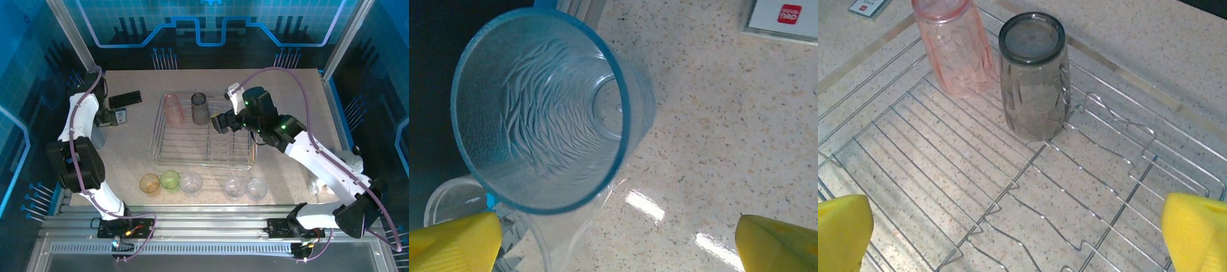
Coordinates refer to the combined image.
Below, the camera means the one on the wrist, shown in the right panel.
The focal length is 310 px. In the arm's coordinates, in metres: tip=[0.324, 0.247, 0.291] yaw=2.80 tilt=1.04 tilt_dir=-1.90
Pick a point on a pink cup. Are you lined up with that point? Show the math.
Pink cup: pixel (952, 36)
Going straight down, the gripper lands at: (1025, 270)
Gap right in the picture ≈ -0.067 m
Gap up in the picture ≈ 0.204 m
Picture right, in the arm's axes = (cos(yaw), sin(yaw)) = (cos(2.80), sin(2.80)) = (-0.942, 0.335)
Picture up, in the arm's axes = (-sin(yaw), cos(yaw)) = (-0.335, -0.942)
Move = gap right * picture right + gap up * picture up = -0.067 * (-0.942, 0.335) + 0.204 * (-0.335, -0.942) = (-0.005, -0.215) m
New position = tip + move = (0.324, 0.247) + (-0.005, -0.215) = (0.319, 0.032) m
Distance to move = sqrt((-0.005)^2 + (-0.215)^2) = 0.215 m
Lined up (within 0.02 m)? 0.215 >= 0.02, so no
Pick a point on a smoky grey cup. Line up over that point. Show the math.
Smoky grey cup: pixel (1034, 76)
Going straight down, the gripper lands at: (1025, 270)
Gap right in the picture ≈ 0.013 m
Gap up in the picture ≈ 0.142 m
Picture right, in the arm's axes = (cos(yaw), sin(yaw)) = (cos(2.80), sin(2.80)) = (-0.942, 0.335)
Picture up, in the arm's axes = (-sin(yaw), cos(yaw)) = (-0.335, -0.942)
Move = gap right * picture right + gap up * picture up = 0.013 * (-0.942, 0.335) + 0.142 * (-0.335, -0.942) = (-0.060, -0.129) m
New position = tip + move = (0.324, 0.247) + (-0.060, -0.129) = (0.264, 0.118) m
Distance to move = sqrt((-0.060)^2 + (-0.129)^2) = 0.142 m
Already lined up (within 0.02 m)? 0.142 >= 0.02, so no
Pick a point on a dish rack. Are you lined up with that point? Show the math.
Dish rack: pixel (994, 170)
Going straight down, the gripper lands at: (1025, 270)
Gap right in the picture ≈ -0.035 m
Gap up in the picture ≈ 0.110 m
Picture right, in the arm's axes = (cos(yaw), sin(yaw)) = (cos(2.80), sin(2.80)) = (-0.942, 0.335)
Picture up, in the arm's axes = (-sin(yaw), cos(yaw)) = (-0.335, -0.942)
Move = gap right * picture right + gap up * picture up = -0.035 * (-0.942, 0.335) + 0.110 * (-0.335, -0.942) = (-0.004, -0.115) m
New position = tip + move = (0.324, 0.247) + (-0.004, -0.115) = (0.320, 0.132) m
Distance to move = sqrt((-0.004)^2 + (-0.115)^2) = 0.115 m
Lined up (within 0.02 m)? 0.115 >= 0.02, so no
